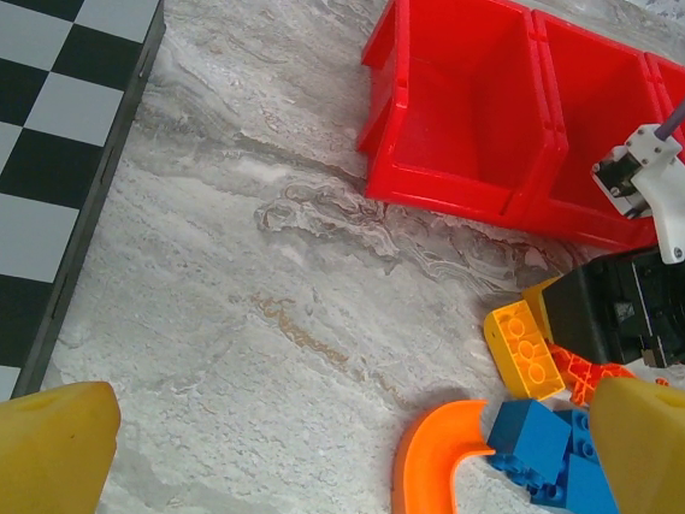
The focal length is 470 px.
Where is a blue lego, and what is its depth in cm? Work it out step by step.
Pixel: (527, 438)
Edge pixels: (515, 482), (540, 403)
Apparent size = √((540 - 515)² + (482 - 403)²) = 83 px
True size ≈ 5.1 cm
Depth = focal length · true size / apparent size = 470 · 5.1 / 83 = 28.9 cm
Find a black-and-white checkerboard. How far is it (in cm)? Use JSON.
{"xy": [59, 27], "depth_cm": 27.9}
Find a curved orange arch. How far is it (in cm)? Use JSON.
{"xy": [444, 436], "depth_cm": 28.4}
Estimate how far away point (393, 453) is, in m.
0.283
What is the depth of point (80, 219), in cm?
24.0
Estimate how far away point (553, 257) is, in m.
0.390
